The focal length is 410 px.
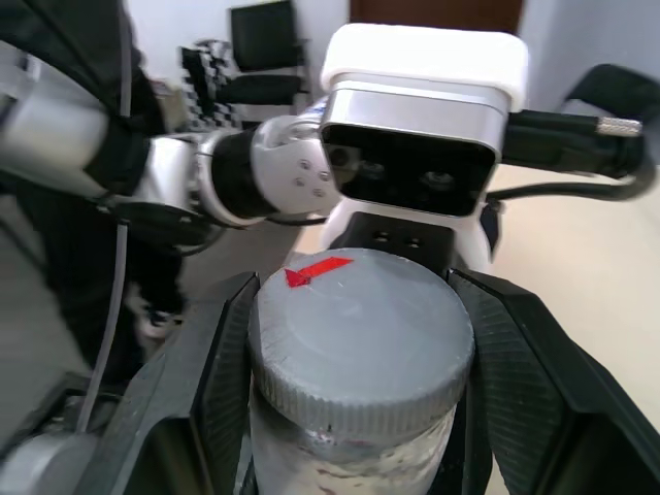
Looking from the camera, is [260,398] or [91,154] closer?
[260,398]

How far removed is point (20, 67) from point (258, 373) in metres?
0.257

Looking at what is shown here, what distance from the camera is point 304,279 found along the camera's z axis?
0.303 feet

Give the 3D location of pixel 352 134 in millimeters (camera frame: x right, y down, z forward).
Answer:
(6, -26, 98)

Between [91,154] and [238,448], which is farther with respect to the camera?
[91,154]

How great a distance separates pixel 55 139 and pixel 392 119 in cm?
23.3

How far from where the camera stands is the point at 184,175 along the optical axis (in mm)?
269

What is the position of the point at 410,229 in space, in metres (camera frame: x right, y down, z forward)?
(0.027, -0.004, 0.131)

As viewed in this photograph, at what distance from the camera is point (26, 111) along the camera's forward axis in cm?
23.1

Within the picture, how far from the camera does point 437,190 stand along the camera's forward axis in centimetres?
11.0

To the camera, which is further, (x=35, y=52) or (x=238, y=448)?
(x=35, y=52)

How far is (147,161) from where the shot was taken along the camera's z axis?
270 mm

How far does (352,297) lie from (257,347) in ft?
0.074

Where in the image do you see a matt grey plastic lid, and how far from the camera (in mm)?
(359, 330), 81 mm

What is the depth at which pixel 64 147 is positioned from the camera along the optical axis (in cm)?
24.5

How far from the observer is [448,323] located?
0.084 meters

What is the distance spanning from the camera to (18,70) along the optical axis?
0.231m

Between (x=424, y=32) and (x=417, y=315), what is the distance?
0.065 m
